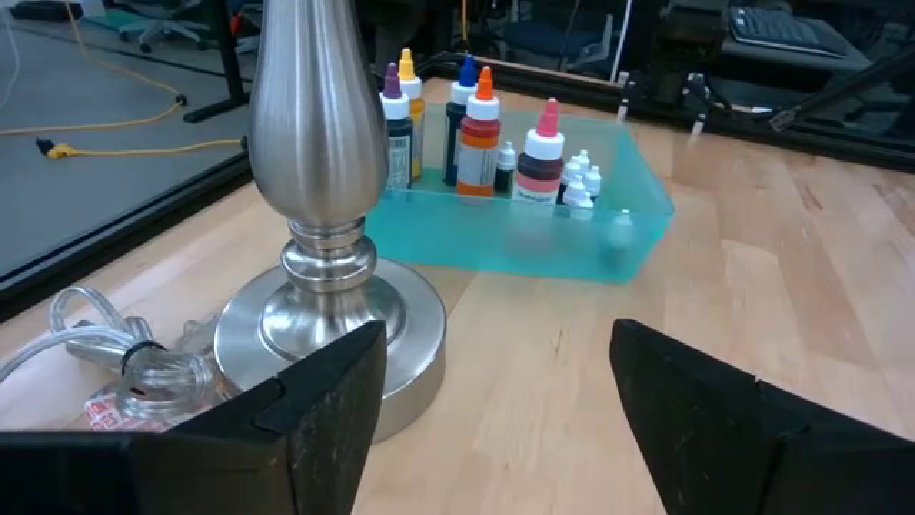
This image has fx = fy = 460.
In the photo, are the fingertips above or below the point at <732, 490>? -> above
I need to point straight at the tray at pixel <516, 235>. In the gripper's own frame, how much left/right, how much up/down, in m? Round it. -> 0.03 m right, then 0.04 m down
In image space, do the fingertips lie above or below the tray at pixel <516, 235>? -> below
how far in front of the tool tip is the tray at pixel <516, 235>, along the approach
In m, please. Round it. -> 0.23 m
